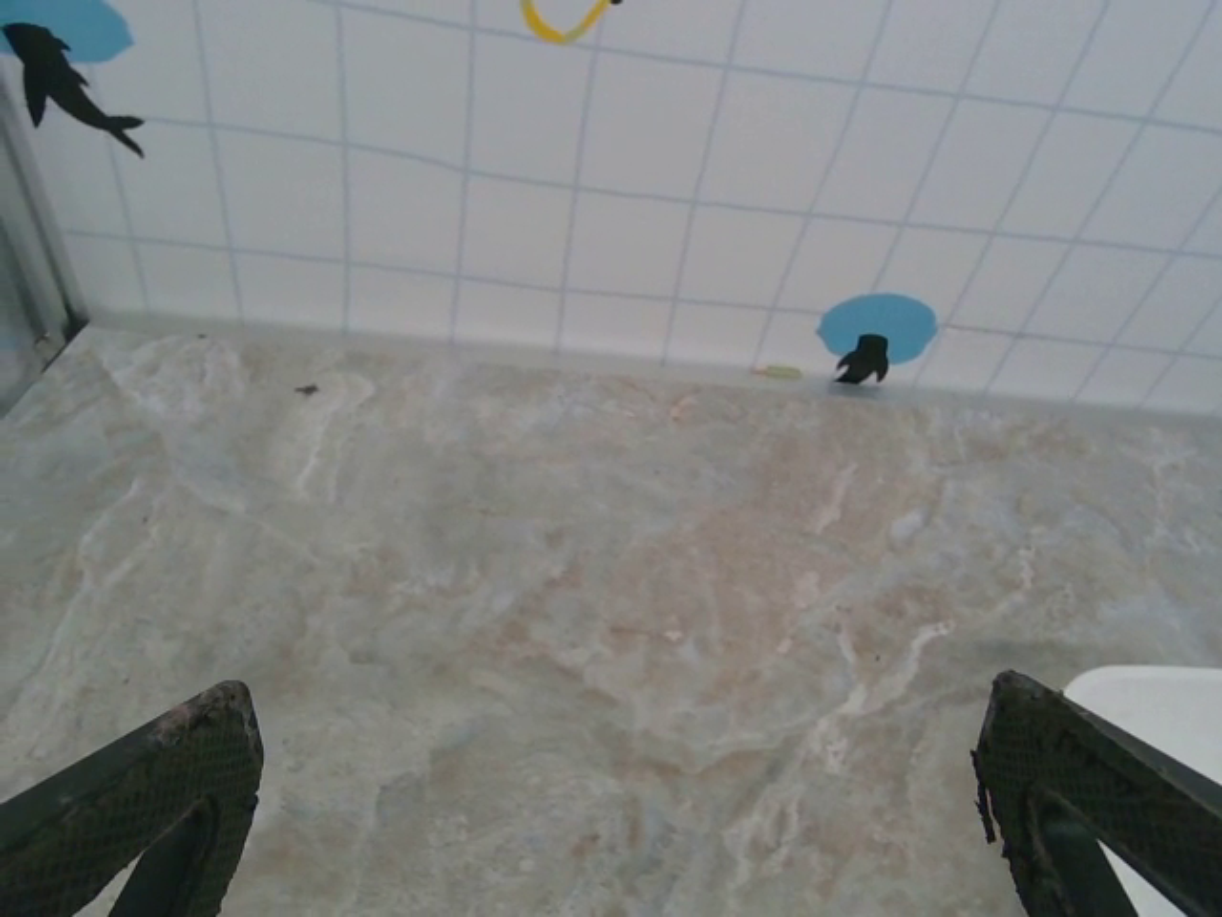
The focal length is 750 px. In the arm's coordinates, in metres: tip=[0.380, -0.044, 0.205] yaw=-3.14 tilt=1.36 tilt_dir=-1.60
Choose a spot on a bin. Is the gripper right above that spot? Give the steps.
Bin: pixel (1156, 703)
Going straight down, the gripper lands: below the picture
Error right in the picture ≈ 0.243 m
Error up in the picture ≈ 0.116 m
Picture right, in the arm's axes = (cos(yaw), sin(yaw)) = (cos(-3.14), sin(-3.14)) = (-1.000, -0.002)
Picture up, in the arm's axes = (-sin(yaw), cos(yaw)) = (0.002, -1.000)
Move = error right × picture right + error up × picture up = 0.243 × (-1.000, -0.002) + 0.116 × (0.002, -1.000) = (-0.243, -0.116) m
Target = tip + move = (0.380, -0.044) + (-0.243, -0.116) = (0.137, -0.160) m
Distance to move = √((-0.243)² + (-0.116)²) = 0.269 m
Lined up (within 0.02 m)? 0.269 ≥ 0.02, so no
